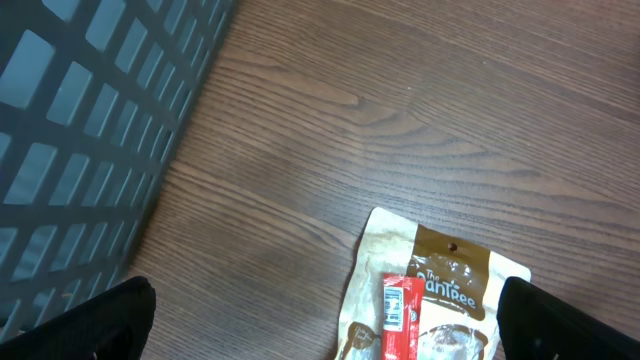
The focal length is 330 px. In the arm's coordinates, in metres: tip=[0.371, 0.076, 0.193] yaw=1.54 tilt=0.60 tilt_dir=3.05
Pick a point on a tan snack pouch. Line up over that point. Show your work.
Tan snack pouch: pixel (465, 271)
Going straight down, the gripper lands at: (310, 251)
Offset right in the picture: about 0.133 m
Offset up in the picture: about -0.016 m
Picture right, in the arm's axes = (cos(yaw), sin(yaw)) = (cos(1.54), sin(1.54)) = (0.031, 1.000)
Picture up, in the arm's axes = (-sin(yaw), cos(yaw)) = (-1.000, 0.031)
Move = offset right * picture right + offset up * picture up = 0.133 * (0.031, 1.000) + (-0.016) * (-1.000, 0.031) = (0.020, 0.133) m
New position = tip + move = (0.371, 0.076) + (0.020, 0.133) = (0.391, 0.209) m
Distance to move = sqrt(0.020^2 + 0.133^2) = 0.134 m
Already lined up (within 0.02 m)? 0.134 >= 0.02, so no
